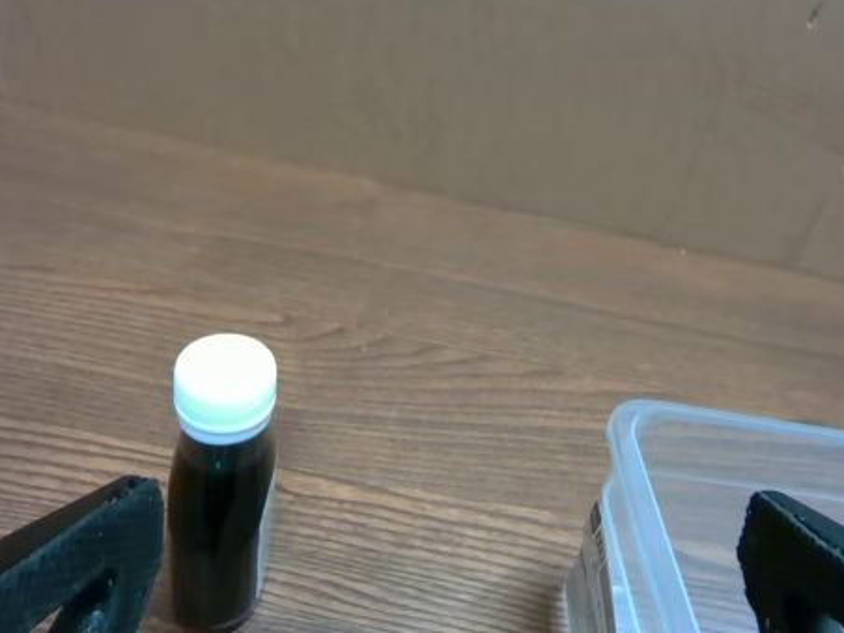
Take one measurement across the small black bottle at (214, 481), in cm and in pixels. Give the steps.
Actual size ≈ 3.2 cm
Opposite edges: (171, 479), (273, 484)
Size in pixels = √((273 − 171)² + (484 − 479)²) = 102 px
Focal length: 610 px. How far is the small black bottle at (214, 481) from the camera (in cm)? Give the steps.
Distance from the camera = focal length × actual size ÷ size in pixels = 610 × 3.2 ÷ 102 = 19.1 cm
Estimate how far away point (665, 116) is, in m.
0.559
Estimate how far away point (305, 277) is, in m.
0.432
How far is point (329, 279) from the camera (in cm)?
43.7
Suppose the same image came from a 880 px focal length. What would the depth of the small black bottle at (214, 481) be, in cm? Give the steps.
Distance from the camera = focal length × actual size ÷ size in pixels = 880 × 3.2 ÷ 102 = 27.6 cm
